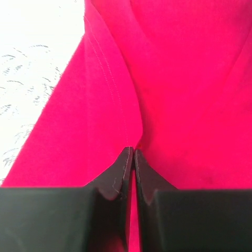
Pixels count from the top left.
The red cloth at (196, 78) lies at roughly 16.2 cm from the camera.
Along the camera's viewing axis, the point at (36, 100) is 22.5 cm out.
In this image, the depth of the point at (183, 146) is roughly 16.7 cm.
The distance between the lens and the point at (248, 120) is 15.3 cm.
From where the picture was taken, the point at (122, 117) is about 17.8 cm away.
The range from the camera to the point at (108, 149) is 18.3 cm.
